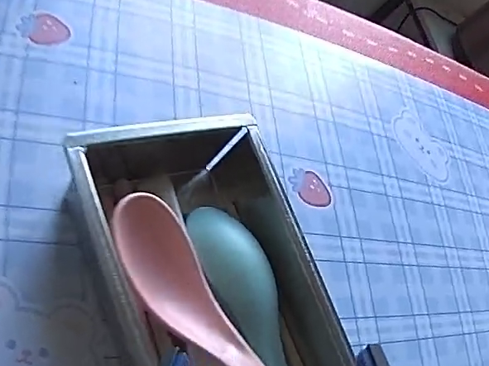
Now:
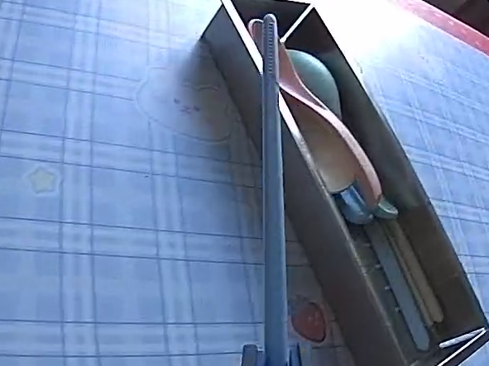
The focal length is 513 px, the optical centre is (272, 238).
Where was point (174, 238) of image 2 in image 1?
out of view
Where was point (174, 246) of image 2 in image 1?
out of view
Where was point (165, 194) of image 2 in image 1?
out of view
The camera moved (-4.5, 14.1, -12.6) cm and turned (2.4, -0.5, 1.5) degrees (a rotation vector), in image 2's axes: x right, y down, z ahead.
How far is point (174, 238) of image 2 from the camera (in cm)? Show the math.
Same point in image 1: out of view, so can't triangulate
Estimated depth ≈ 27.2 cm
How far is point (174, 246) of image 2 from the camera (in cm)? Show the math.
Same point in image 1: out of view, so can't triangulate
Estimated depth ≈ 27.0 cm
